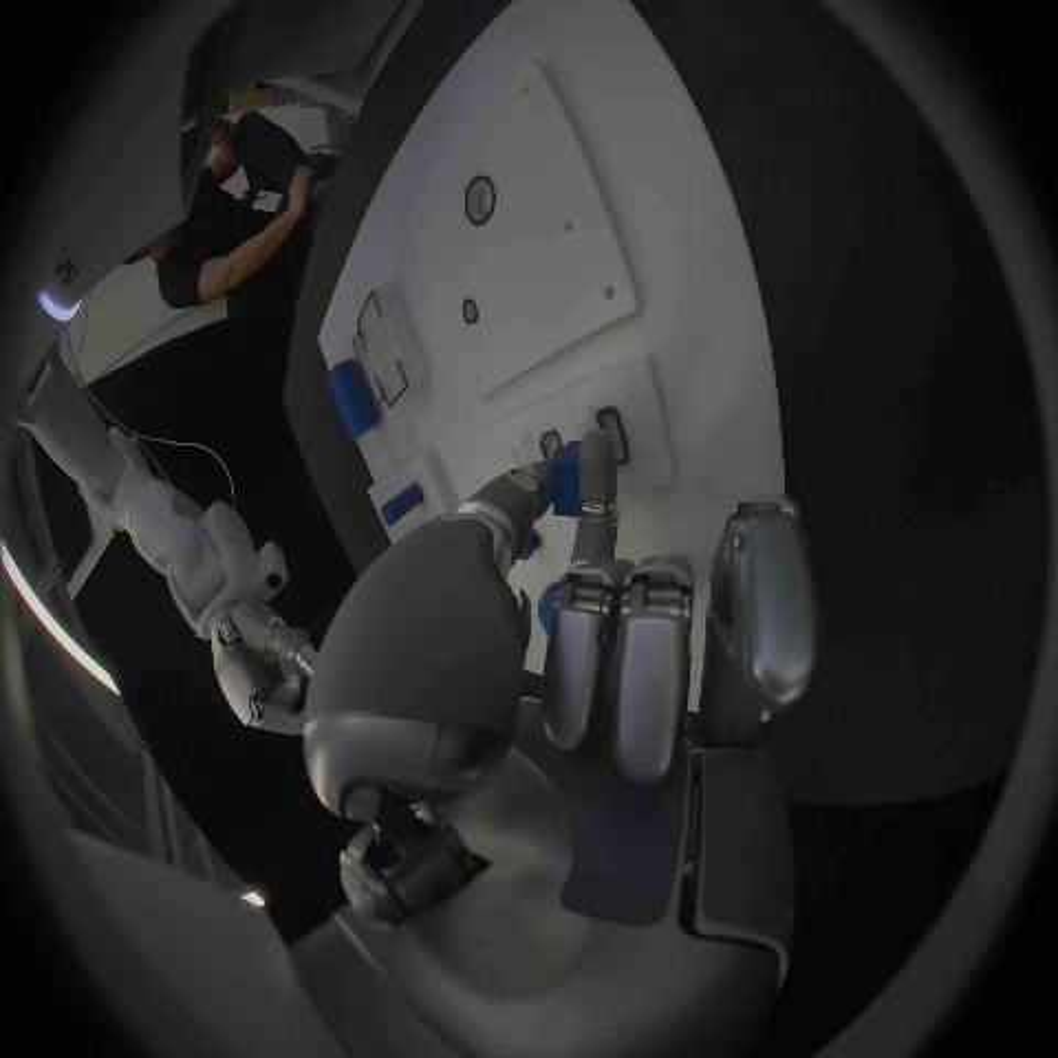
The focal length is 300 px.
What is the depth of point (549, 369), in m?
0.155
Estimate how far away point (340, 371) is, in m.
0.237
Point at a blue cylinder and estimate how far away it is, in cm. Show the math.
Pixel: (353, 402)
Opposite edges: (341, 364), (365, 433)
Apparent span = sqrt((365 - 341)^2 + (433 - 364)^2) = 73 px
True span: about 6.0 cm
Depth = focal length * true span / apparent span = 300 * 6.0 / 73 = 24.7 cm
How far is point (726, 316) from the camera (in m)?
0.097
